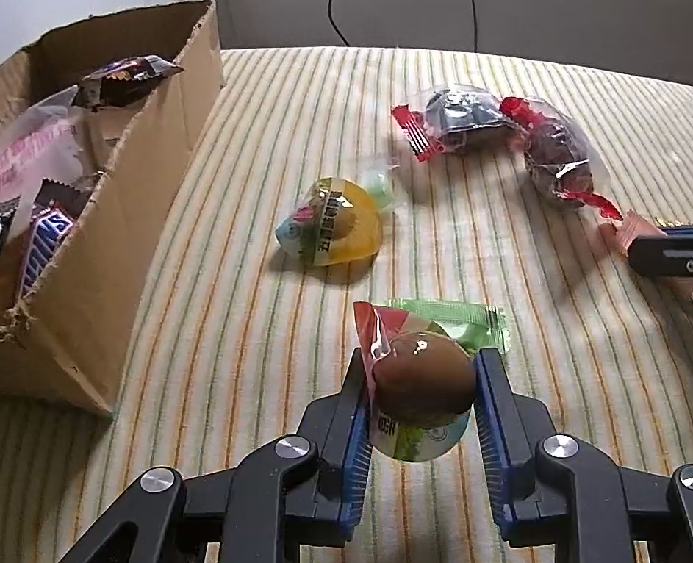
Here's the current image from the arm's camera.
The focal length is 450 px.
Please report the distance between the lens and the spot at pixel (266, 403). around 15.0cm
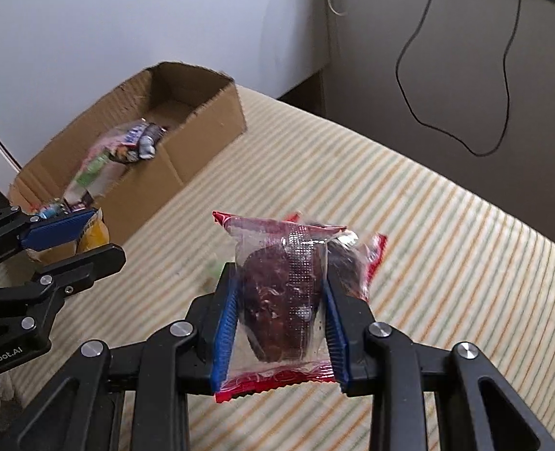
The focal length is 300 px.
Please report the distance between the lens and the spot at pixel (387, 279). around 20.1cm
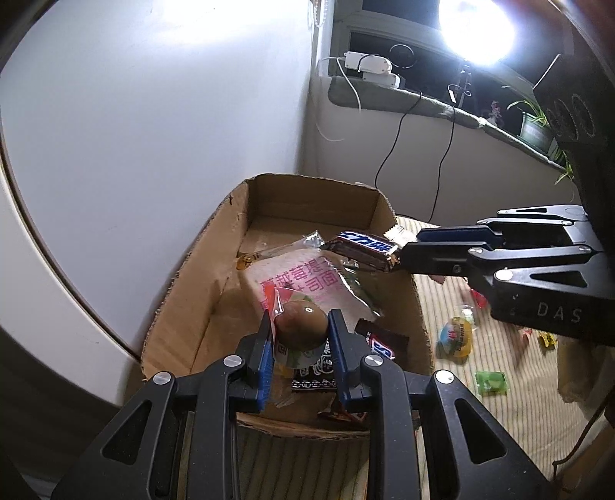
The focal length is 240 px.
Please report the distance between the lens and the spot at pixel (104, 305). around 9.8cm
